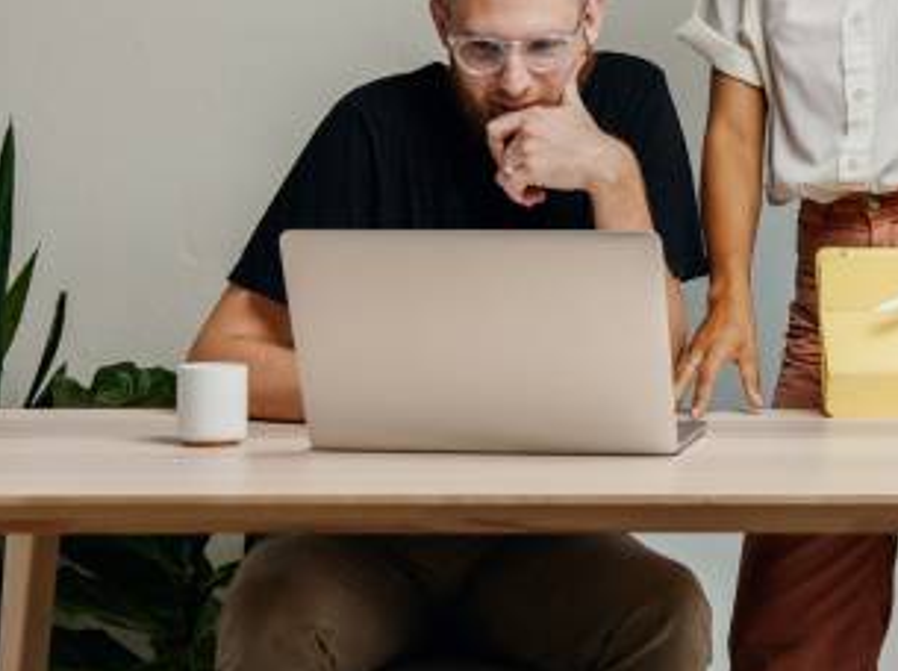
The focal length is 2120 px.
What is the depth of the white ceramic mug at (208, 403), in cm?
226.6
